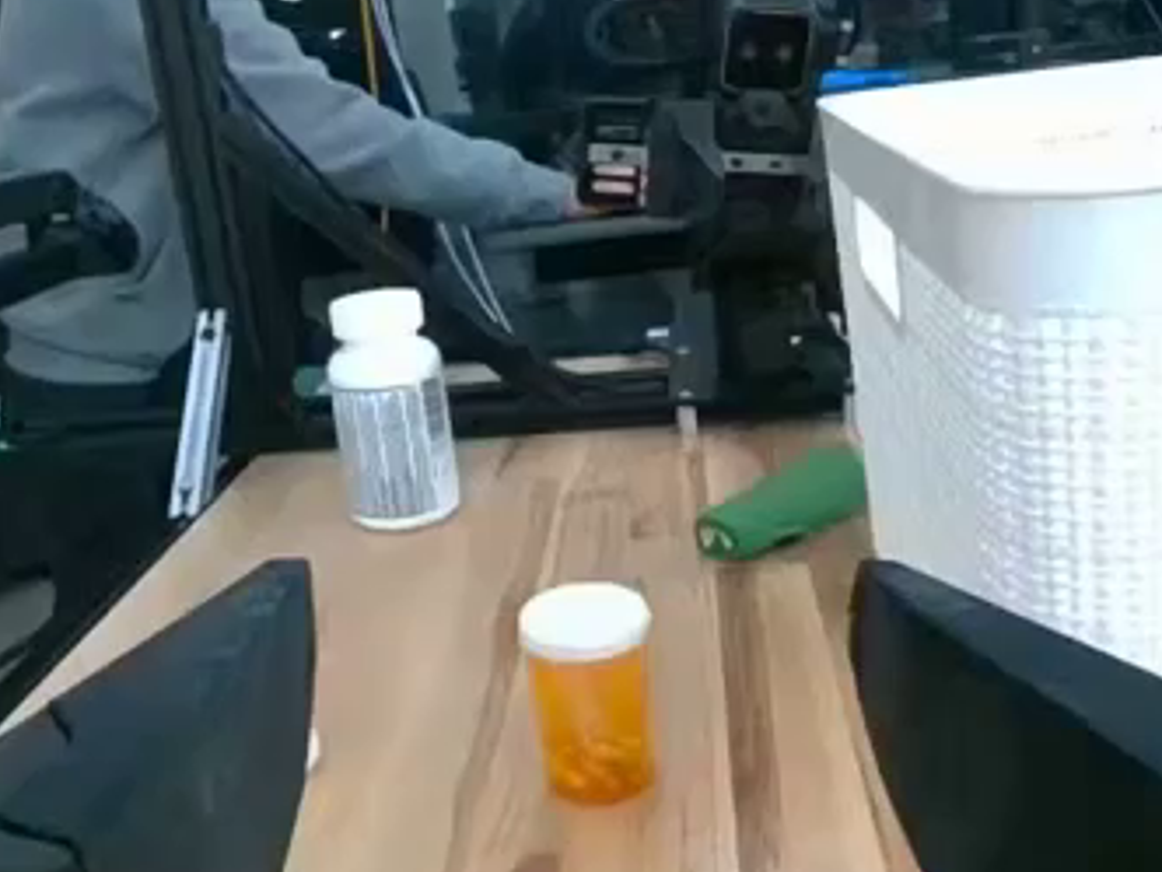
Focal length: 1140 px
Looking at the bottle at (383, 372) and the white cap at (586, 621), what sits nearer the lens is the white cap.
